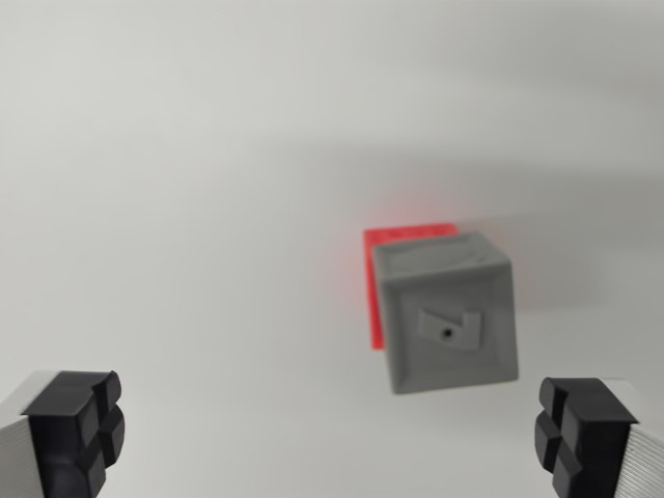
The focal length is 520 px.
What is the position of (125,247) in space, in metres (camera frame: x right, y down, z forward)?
(-0.132, -0.002, 0.326)

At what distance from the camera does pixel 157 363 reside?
13.69 inches

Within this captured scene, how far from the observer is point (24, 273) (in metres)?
0.332

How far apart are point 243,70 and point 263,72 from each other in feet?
0.036

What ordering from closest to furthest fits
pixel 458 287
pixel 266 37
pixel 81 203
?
pixel 458 287, pixel 266 37, pixel 81 203

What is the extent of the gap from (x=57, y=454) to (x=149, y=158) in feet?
0.807

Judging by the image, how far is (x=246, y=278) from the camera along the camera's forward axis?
33.1 centimetres

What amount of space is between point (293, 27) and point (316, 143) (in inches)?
2.51

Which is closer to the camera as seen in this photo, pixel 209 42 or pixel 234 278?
pixel 209 42

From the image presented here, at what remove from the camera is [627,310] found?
0.333m

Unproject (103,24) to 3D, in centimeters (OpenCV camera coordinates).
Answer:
(-13.0, -12.5, 29.1)

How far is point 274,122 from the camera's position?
305 millimetres

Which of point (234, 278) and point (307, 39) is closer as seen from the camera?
point (307, 39)

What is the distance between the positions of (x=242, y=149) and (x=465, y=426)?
0.234m

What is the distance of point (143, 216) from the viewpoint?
1.051 feet

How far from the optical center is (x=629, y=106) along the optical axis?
0.300 meters

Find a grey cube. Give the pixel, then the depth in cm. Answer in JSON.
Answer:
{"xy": [448, 316], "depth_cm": 22.2}

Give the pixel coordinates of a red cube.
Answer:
(408, 233)

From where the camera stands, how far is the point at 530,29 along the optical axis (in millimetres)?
289
